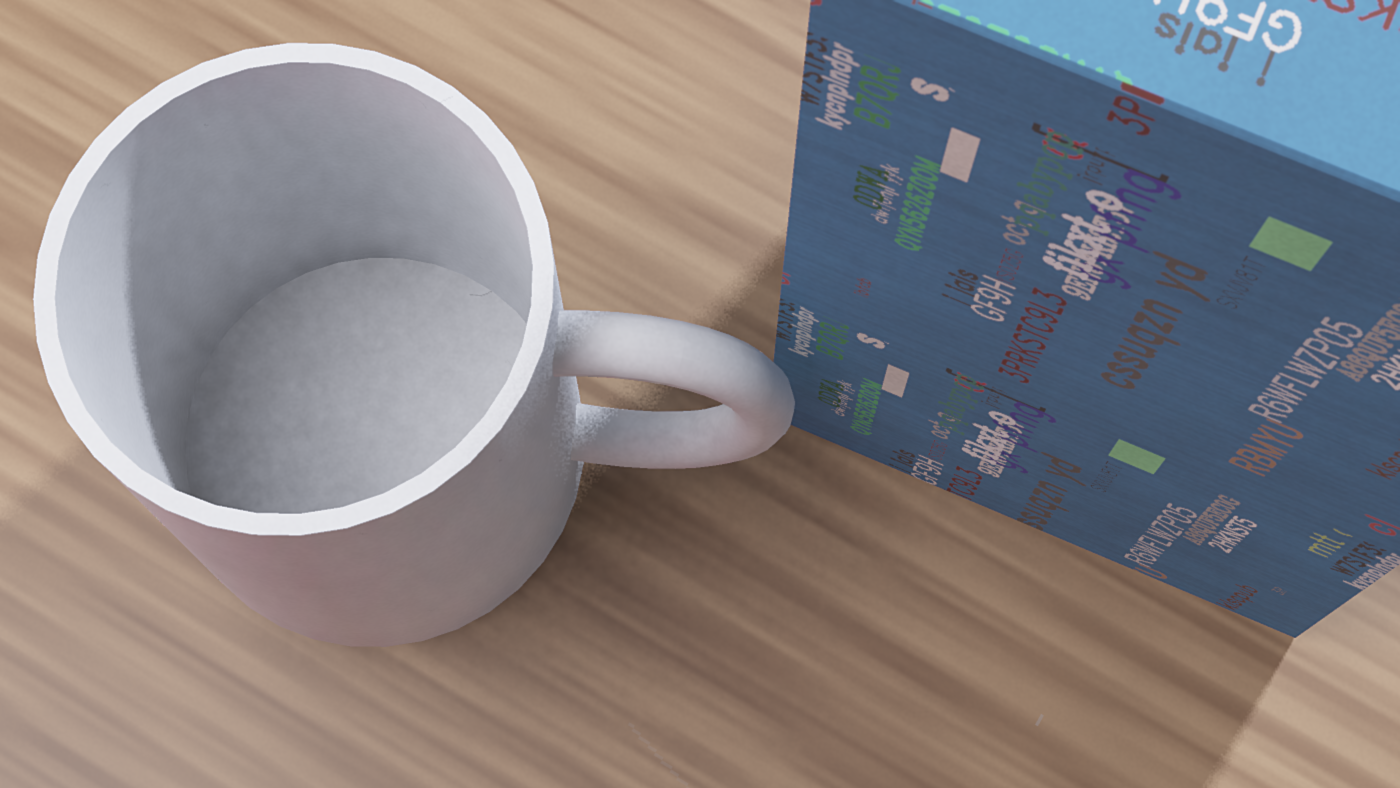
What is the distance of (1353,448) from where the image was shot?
0.313 m

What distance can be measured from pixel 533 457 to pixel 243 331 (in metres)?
0.089

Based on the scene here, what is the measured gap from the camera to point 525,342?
1.086 ft

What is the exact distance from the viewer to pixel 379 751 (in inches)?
15.98

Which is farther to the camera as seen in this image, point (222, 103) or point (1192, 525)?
point (1192, 525)

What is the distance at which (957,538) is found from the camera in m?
0.416

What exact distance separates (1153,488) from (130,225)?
16.6cm

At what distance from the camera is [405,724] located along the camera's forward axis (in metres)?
0.407

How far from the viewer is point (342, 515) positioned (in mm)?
324

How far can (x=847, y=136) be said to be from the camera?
11.32 inches

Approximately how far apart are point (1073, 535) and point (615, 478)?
8.3 cm

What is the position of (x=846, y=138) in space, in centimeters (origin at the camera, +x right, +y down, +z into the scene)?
(1.8, -3.2, 28.8)

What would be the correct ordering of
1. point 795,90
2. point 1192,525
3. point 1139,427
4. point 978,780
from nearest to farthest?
point 1139,427 → point 1192,525 → point 978,780 → point 795,90

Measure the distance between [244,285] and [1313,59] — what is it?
22.5 cm

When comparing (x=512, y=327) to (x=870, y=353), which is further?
(x=512, y=327)

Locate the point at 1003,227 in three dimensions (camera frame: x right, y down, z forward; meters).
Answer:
(0.039, -0.021, 0.293)

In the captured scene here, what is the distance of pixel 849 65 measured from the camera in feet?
0.879

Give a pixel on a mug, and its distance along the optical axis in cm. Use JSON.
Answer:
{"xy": [352, 344], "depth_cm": 42.2}
